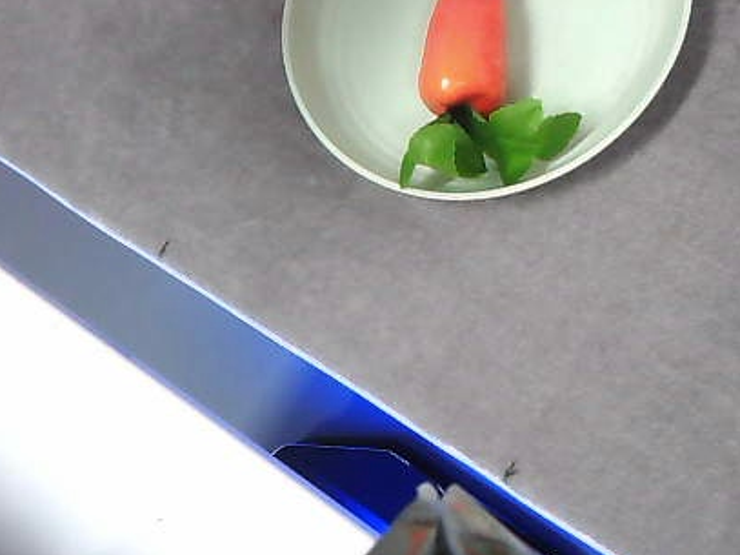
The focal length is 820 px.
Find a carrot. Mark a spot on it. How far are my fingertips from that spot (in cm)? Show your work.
Where the fingertips would meet: at (441, 514), depth ≈ 13.4 cm
Carrot: at (466, 50), depth ≈ 37.1 cm
Forward = object depth − fingertip depth = 37.1 − 13.4 = 23.7 cm
Right of the fingertips ≈ 1.1 cm
Down from the fingertips ≈ -16.4 cm
Distance = √(forward² + right² + down²) = √(23.7² + 1.1² + (-16.4)²) = 28.8 cm
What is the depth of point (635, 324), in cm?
37.1
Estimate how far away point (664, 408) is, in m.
0.361
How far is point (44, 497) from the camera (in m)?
0.422
